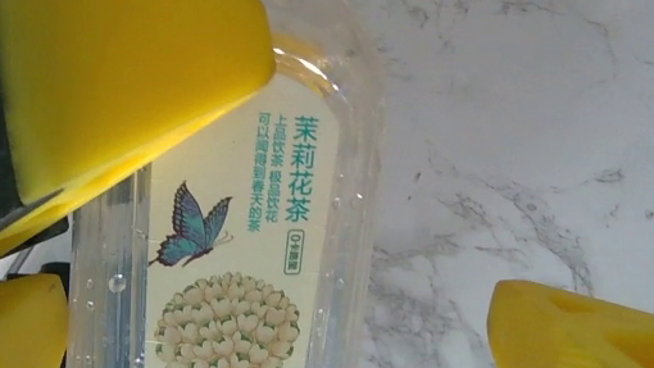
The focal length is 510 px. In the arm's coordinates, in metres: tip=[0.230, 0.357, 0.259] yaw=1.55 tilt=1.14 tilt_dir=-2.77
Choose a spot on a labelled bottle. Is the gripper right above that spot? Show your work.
Labelled bottle: pixel (263, 201)
Where the gripper would land: (278, 304)
Offset right in the image ~ 0.011 m, ignoring height (the point only appears left of the landing spot because of the viewpoint)
Offset up in the image ~ 0.012 m
Image right, in the arm's axes = (cos(yaw), sin(yaw)) = (cos(1.55), sin(1.55)) = (0.021, 1.000)
Image up, in the arm's axes = (-sin(yaw), cos(yaw)) = (-1.000, 0.021)
Move = offset right * image right + offset up * image up = 0.011 * (0.021, 1.000) + 0.012 * (-1.000, 0.021) = (-0.012, 0.011) m
Target = tip + move = (0.230, 0.357) + (-0.012, 0.011) = (0.218, 0.368) m
Distance to move = sqrt((-0.012)**2 + 0.011**2) = 0.016 m
Lined up (within 0.02 m)? 0.016 < 0.02, so yes
